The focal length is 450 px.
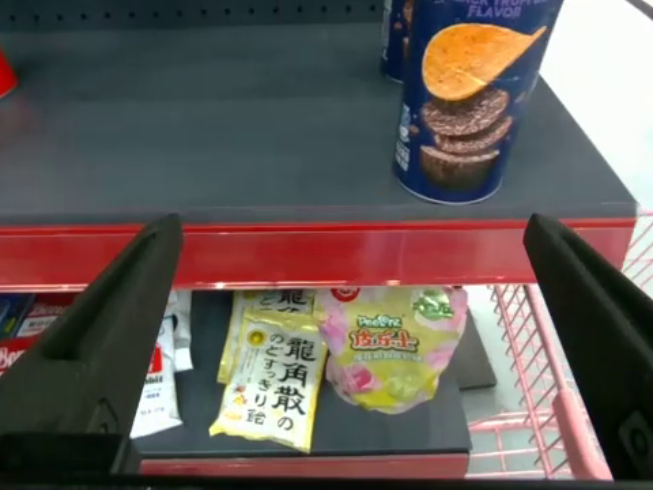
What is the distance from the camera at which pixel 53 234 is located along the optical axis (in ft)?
0.832

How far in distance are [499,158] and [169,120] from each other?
0.767 ft

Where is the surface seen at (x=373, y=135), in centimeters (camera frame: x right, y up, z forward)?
(3.3, 7.5, 31.0)

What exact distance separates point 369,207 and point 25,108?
0.295m

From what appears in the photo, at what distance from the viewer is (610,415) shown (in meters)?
0.090

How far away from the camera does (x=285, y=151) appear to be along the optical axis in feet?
0.981

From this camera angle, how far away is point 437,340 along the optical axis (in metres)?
0.511

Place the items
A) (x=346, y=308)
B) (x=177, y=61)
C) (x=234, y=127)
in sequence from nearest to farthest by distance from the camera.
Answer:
(x=234, y=127) < (x=177, y=61) < (x=346, y=308)

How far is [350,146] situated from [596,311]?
22.4 cm

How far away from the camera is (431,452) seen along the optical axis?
0.566 meters

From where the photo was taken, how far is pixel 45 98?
1.191 feet

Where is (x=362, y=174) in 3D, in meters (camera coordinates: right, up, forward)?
(0.023, 0.043, 0.278)

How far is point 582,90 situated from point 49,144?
8.045ft

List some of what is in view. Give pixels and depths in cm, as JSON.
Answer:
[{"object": "blue can", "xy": [468, 94], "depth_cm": 21.3}]

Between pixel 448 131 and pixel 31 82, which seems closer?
pixel 448 131

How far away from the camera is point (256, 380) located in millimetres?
602

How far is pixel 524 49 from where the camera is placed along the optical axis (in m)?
0.196

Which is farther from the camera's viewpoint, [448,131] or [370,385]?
[370,385]
